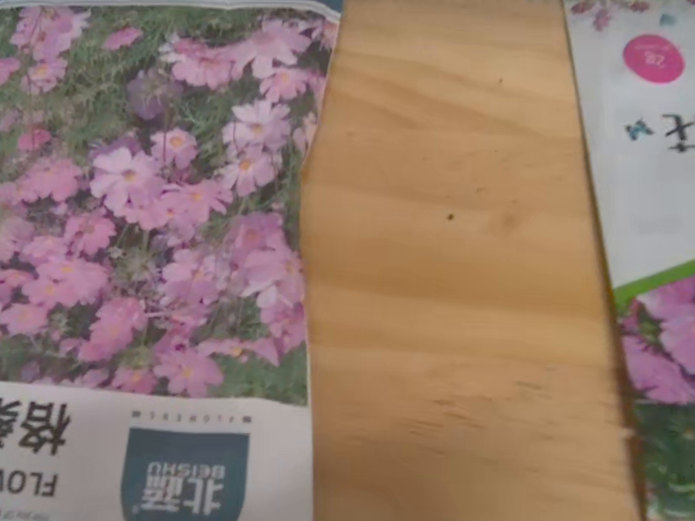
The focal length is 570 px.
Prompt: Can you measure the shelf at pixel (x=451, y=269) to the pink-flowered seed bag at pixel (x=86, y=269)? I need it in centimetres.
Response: approximately 9.4cm

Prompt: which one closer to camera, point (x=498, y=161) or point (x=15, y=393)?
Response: point (x=15, y=393)

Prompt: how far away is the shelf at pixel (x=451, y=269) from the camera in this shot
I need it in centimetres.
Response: approximately 15.5cm

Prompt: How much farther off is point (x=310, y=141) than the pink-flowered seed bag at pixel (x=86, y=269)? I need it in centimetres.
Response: approximately 2.8cm

